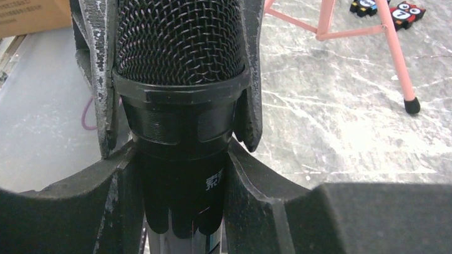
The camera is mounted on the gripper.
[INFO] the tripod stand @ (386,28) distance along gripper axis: 261mm.
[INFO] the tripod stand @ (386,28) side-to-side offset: Right 288mm.
